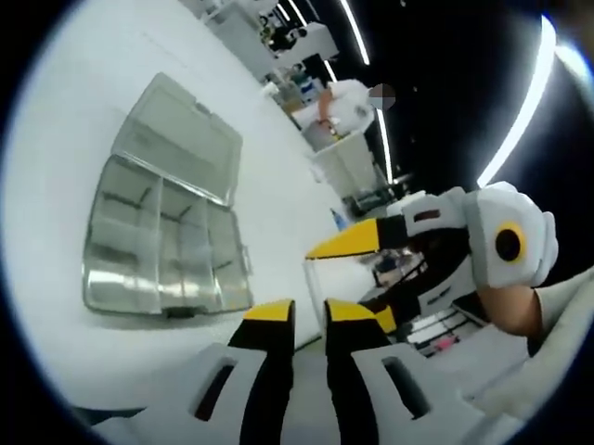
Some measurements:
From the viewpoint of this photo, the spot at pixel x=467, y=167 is 99.8 inches away.
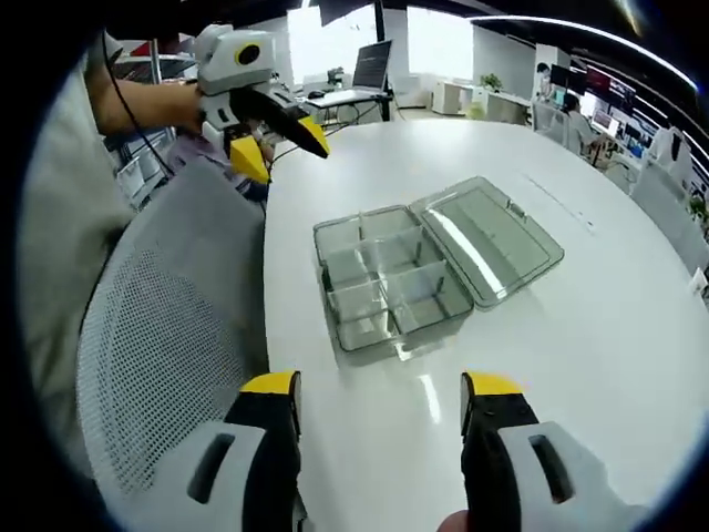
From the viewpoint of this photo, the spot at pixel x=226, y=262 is 10.5 inches away.
